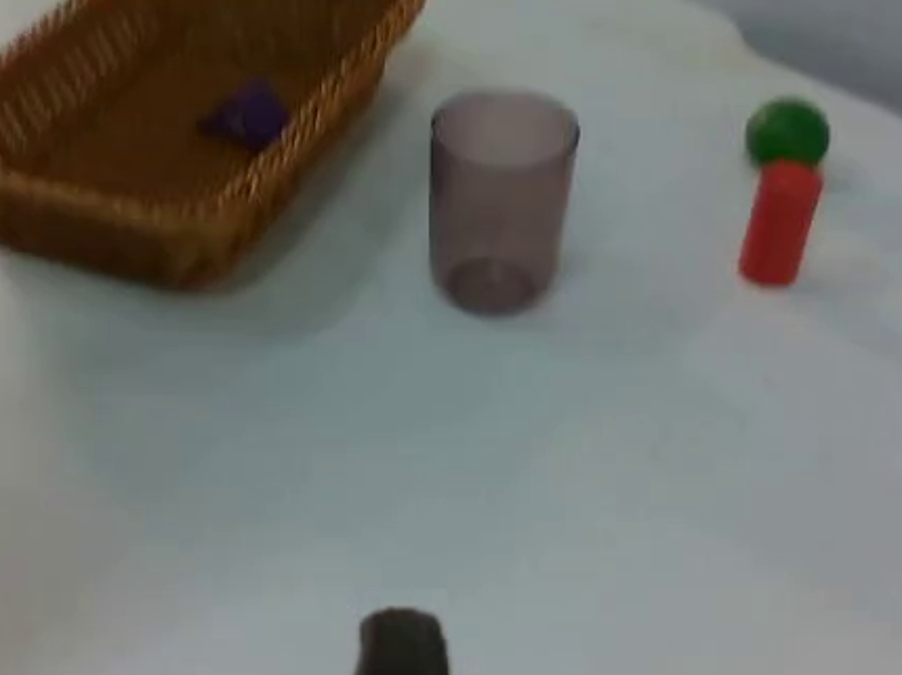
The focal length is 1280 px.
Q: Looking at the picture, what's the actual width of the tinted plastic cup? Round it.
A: About 6 cm.
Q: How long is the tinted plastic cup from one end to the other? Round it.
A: About 11 cm.
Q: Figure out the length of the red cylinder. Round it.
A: About 6 cm.
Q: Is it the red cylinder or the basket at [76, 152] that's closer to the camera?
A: The red cylinder.
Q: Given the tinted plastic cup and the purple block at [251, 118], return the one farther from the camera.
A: The purple block.
